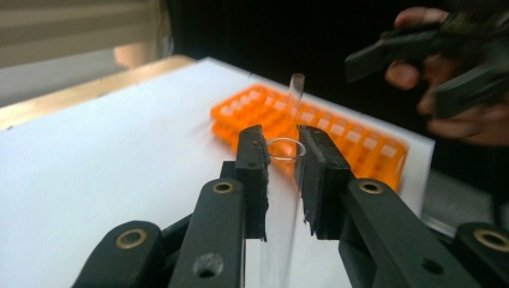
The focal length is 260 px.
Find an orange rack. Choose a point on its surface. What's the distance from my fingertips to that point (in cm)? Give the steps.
Where the fingertips would meet: at (278, 158), depth ≈ 11.2 cm
Orange rack: at (258, 106), depth ≈ 37.5 cm
Forward = object depth - fingertip depth = 37.5 - 11.2 = 26.3 cm
Right of the fingertips ≈ -0.3 cm
Down from the fingertips ≈ -6.0 cm
Distance = √(forward² + right² + down²) = √(26.3² + (-0.3)² + (-6.0)²) = 27.0 cm
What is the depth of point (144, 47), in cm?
183.1
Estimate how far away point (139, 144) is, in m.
0.351
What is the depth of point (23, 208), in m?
0.254
